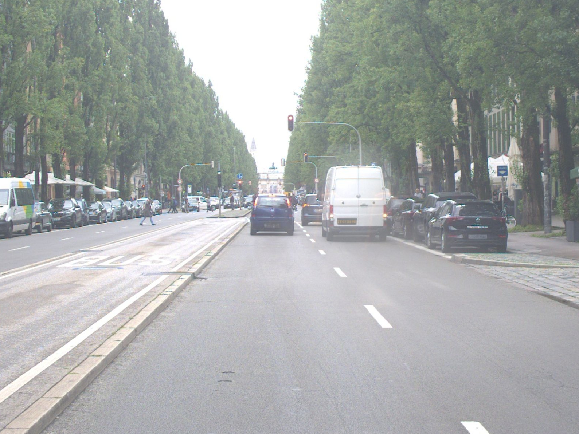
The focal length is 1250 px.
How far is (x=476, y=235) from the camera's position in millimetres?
32792

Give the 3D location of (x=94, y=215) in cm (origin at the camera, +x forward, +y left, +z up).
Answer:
(7101, 1108, 9)

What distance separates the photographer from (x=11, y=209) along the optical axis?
51058 millimetres

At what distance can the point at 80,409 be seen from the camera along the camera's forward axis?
349 inches

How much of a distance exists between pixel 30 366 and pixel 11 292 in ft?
26.5

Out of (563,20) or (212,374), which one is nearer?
(212,374)

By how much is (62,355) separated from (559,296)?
9894mm

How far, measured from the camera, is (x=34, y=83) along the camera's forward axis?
69117mm

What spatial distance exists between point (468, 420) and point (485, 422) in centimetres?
16

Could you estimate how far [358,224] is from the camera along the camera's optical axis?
41065 mm

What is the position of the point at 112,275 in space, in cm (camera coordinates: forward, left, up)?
(2179, 308, -102)

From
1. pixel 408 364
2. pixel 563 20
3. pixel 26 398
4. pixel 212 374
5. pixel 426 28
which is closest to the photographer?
pixel 26 398

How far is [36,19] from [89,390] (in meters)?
61.8

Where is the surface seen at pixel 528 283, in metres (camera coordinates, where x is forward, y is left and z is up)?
(21.58, -4.13, -1.14)

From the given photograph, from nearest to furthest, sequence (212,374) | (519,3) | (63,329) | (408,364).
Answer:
(212,374)
(408,364)
(63,329)
(519,3)

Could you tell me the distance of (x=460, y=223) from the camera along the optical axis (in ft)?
109

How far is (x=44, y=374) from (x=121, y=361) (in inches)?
51.7

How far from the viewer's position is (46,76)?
76.0 m

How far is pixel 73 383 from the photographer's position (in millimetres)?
9470

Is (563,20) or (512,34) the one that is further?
(512,34)

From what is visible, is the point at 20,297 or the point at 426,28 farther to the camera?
the point at 426,28

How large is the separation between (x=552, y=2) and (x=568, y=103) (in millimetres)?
3340

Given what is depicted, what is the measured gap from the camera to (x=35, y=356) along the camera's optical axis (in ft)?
36.6
